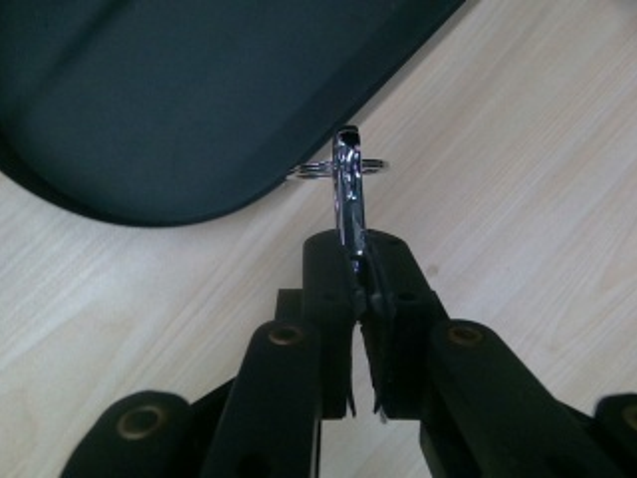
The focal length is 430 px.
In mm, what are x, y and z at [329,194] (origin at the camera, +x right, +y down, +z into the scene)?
(5, -21, 205)

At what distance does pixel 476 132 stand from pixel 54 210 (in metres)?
0.200

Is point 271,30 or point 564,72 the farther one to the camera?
point 564,72

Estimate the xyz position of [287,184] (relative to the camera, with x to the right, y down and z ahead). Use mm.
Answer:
(-14, -25, 201)

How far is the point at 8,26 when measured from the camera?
6.78 inches

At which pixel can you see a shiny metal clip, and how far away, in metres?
[347,190], 0.097 metres

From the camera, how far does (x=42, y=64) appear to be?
17.6cm

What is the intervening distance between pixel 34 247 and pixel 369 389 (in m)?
0.167

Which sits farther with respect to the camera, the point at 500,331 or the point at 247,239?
the point at 500,331

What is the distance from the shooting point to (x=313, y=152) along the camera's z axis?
20.0 centimetres

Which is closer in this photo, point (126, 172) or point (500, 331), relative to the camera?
point (126, 172)

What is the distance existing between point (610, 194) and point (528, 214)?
0.164 ft

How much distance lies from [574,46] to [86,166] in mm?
245

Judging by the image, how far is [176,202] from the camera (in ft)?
0.628

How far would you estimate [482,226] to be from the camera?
22.1 centimetres

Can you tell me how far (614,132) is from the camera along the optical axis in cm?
23.2

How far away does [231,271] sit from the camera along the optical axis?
0.654 ft

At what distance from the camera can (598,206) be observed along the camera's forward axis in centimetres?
23.3
